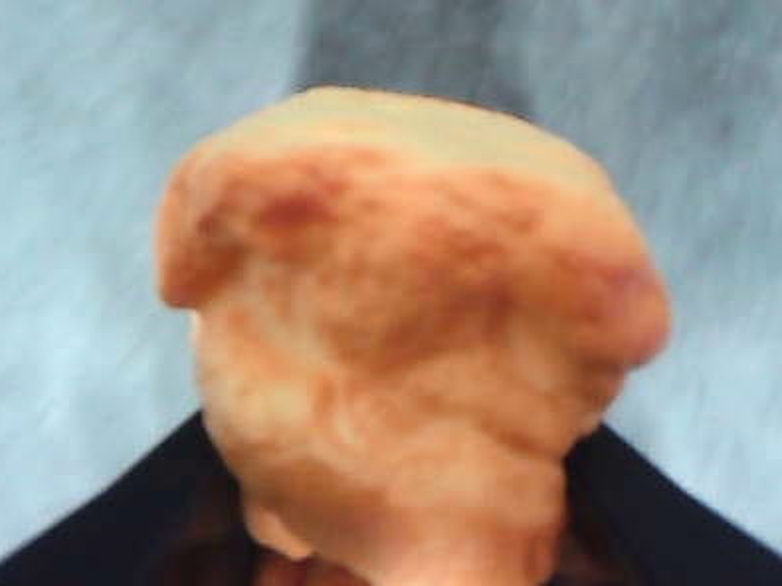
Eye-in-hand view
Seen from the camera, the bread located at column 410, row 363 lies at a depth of 7.9 cm.
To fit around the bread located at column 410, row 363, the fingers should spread 4.6 cm.
